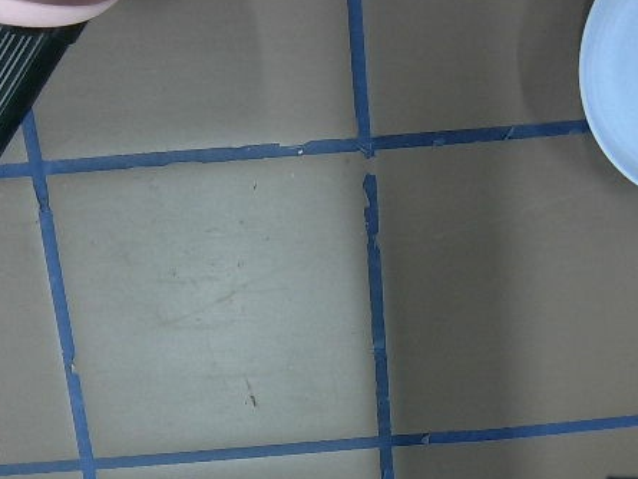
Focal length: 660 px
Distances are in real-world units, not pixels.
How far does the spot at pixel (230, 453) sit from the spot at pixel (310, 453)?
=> About 6.5 centimetres.
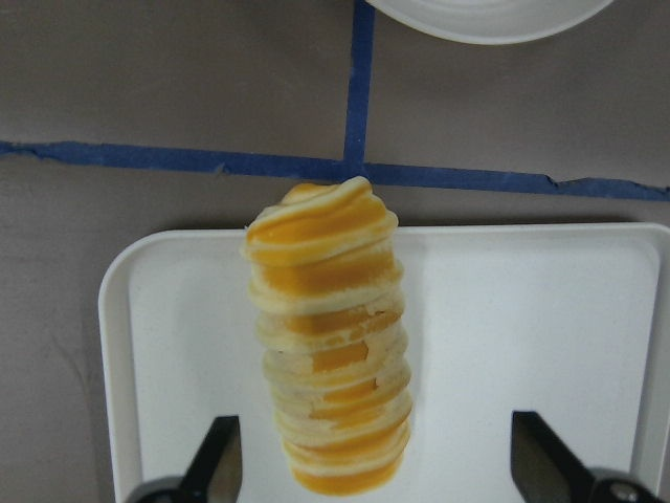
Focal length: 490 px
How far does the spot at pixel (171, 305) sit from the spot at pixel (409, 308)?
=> About 11.8 centimetres.
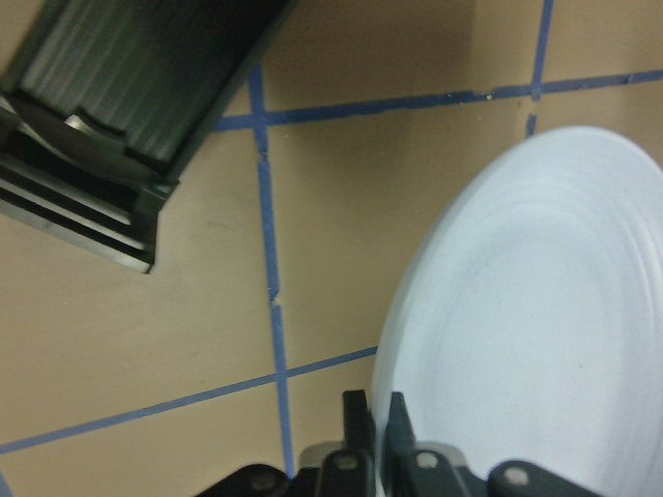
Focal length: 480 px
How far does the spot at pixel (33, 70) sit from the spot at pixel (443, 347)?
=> About 27.2 centimetres.
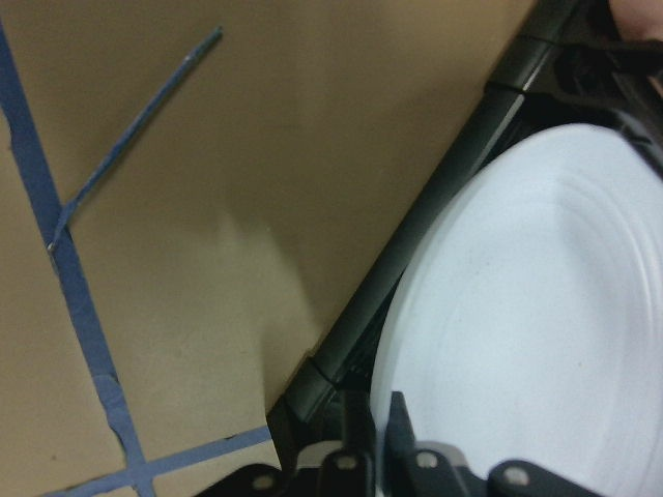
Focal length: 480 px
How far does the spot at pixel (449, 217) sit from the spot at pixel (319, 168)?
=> About 6.0 centimetres.
